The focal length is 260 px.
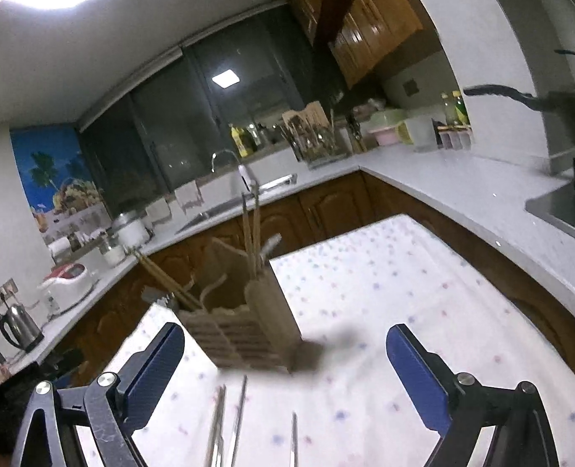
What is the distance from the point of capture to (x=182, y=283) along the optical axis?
1.542m

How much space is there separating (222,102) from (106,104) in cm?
118.4

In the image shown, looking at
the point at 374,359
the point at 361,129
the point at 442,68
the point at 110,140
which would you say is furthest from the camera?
the point at 110,140

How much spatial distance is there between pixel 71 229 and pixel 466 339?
238.1 cm

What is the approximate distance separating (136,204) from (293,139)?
5.153ft

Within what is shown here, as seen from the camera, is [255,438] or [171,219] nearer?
[255,438]

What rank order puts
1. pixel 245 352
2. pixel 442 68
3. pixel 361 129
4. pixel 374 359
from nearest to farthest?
pixel 374 359
pixel 245 352
pixel 442 68
pixel 361 129

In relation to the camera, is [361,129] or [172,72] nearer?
[361,129]

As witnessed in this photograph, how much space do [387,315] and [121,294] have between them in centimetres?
139.7

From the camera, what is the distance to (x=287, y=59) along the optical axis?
5.561 feet

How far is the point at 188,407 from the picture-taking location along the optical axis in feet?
0.962

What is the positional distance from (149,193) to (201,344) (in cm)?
213.6

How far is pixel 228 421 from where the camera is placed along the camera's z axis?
0.255 meters

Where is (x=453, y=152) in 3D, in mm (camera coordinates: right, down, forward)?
(622, -315, 796)

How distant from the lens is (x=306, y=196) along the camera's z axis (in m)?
1.327

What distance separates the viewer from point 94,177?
1.962 m

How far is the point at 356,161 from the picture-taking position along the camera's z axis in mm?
1360

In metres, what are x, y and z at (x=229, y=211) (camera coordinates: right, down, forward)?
(-0.314, -0.125, 1.396)

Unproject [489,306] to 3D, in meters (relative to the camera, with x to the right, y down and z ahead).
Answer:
(0.256, 0.087, 0.244)

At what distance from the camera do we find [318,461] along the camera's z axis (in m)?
0.175

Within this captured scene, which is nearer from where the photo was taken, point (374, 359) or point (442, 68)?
point (374, 359)

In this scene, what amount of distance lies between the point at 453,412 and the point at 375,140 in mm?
1767

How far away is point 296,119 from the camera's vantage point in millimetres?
1528
